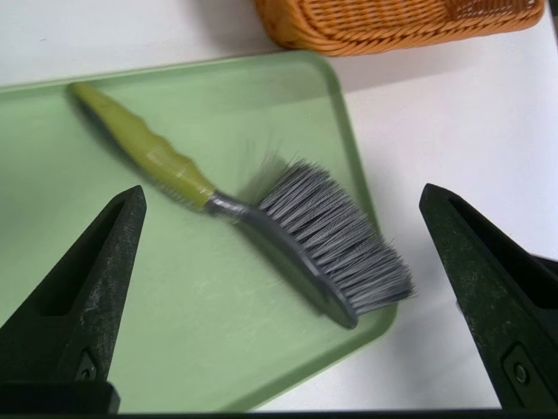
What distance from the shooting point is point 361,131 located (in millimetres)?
368

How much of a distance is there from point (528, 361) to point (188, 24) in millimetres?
307

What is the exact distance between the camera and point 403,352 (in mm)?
376

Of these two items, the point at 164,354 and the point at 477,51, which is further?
the point at 477,51

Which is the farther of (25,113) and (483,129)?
(483,129)

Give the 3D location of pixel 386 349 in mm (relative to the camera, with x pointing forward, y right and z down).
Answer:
(367, 102, 134)

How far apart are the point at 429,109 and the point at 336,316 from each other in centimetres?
24.7

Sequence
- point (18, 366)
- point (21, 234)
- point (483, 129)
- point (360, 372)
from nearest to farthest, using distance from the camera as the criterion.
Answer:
point (18, 366)
point (21, 234)
point (360, 372)
point (483, 129)

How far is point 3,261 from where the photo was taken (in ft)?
0.75

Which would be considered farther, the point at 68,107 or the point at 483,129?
the point at 483,129

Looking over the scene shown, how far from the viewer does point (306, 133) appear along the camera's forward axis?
335mm

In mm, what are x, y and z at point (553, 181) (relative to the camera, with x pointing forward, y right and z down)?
(509, 355, -37)

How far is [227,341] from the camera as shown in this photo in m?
0.29

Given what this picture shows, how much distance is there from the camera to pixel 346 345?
34.4 cm

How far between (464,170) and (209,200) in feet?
1.01

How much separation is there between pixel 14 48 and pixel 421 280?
40.1cm

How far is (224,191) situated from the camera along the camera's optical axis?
0.979 feet

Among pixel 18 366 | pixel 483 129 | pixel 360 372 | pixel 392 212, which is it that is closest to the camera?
pixel 18 366

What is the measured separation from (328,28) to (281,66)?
0.08 meters

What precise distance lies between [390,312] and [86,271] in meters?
0.34

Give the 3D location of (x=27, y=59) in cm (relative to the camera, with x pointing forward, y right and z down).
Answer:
(24.0, -17.1, -10.2)

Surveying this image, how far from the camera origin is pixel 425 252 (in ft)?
1.30

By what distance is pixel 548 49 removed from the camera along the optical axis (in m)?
0.52
